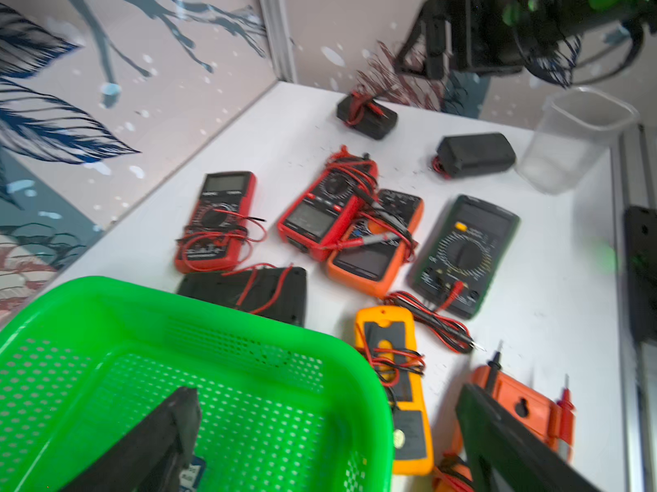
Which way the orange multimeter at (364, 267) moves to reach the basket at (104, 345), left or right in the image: left.
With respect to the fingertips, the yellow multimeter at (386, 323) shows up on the right side of the frame.
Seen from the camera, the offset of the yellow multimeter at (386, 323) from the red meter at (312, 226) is 3.3 inches to the right, 4.0 inches down and 3.2 inches back.
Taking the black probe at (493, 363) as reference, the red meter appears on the left side in the photo.
